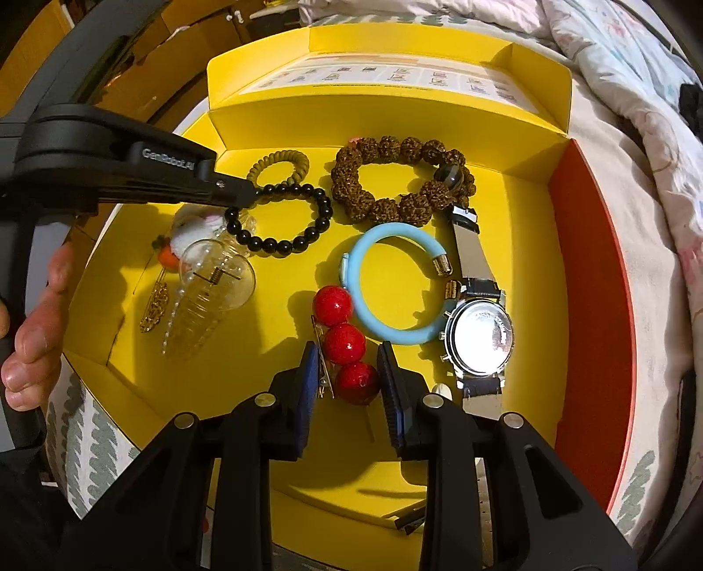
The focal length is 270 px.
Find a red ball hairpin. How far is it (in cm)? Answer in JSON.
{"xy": [345, 340], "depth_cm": 11.0}
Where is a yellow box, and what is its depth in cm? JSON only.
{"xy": [519, 245], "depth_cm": 14.6}
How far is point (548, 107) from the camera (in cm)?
14.8
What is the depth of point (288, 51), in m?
0.27
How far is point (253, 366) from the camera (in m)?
0.14
